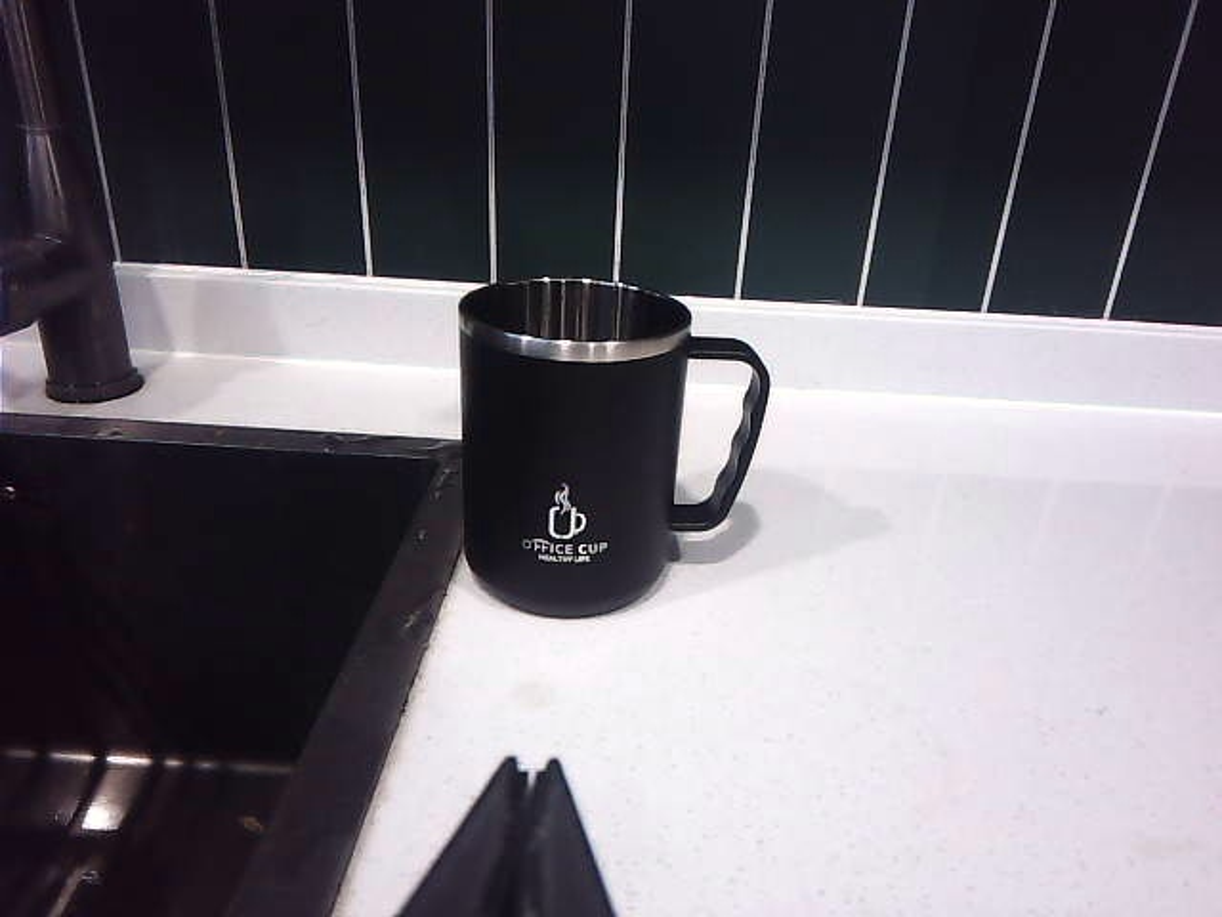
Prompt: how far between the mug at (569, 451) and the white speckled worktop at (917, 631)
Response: 15 centimeters

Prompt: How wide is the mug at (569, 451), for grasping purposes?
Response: 11 centimeters

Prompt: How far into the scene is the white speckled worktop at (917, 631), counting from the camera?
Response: 33 centimeters

